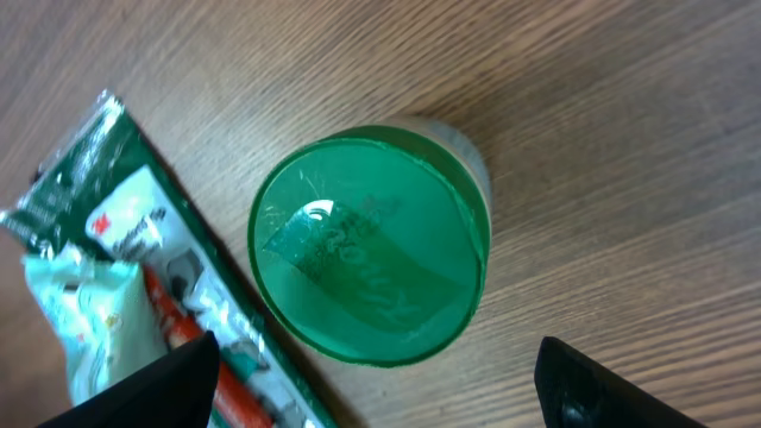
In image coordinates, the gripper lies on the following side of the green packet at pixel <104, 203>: right.
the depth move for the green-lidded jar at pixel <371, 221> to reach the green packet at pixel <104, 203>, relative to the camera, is farther
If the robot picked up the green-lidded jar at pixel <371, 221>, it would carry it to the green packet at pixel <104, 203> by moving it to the left in the frame.
